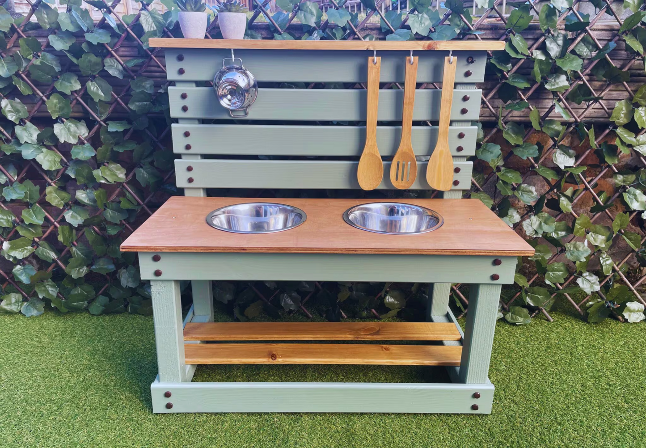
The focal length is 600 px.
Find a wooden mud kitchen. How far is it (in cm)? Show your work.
Pixel: (324, 222)
Endpoints: (321, 41), (327, 410)
Apparent size = sqrt((327 - 321)**2 + (410 - 41)**2) = 369 px
Real size ~ 80.6 cm
Depth = focal length * real size / apparent size = 600 * 80.6 / 369 = 131.1 cm
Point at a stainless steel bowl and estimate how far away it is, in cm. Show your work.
Pixel: (392, 217)
Endpoints: (343, 215), (442, 220)
Apparent size = sqrt((442 - 343)**2 + (220 - 215)**2) = 99 px
Real size ~ 22.1 cm
Depth = focal length * real size / apparent size = 600 * 22.1 / 99 = 133.9 cm
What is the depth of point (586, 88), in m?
1.443
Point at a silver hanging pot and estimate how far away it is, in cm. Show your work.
Pixel: (235, 87)
Endpoints: (228, 57), (242, 116)
Apparent size = sqrt((242 - 228)**2 + (116 - 57)**2) = 61 px
Real size ~ 12.9 cm
Depth = focal length * real size / apparent size = 600 * 12.9 / 61 = 126.9 cm
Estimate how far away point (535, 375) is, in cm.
133.9
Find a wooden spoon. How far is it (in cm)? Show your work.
Pixel: (371, 149)
Endpoints: (369, 189), (374, 57)
Apparent size = sqrt((374 - 369)**2 + (189 - 57)**2) = 132 px
Real size ~ 29.7 cm
Depth = focal length * real size / apparent size = 600 * 29.7 / 132 = 135.0 cm
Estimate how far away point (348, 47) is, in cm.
129.4
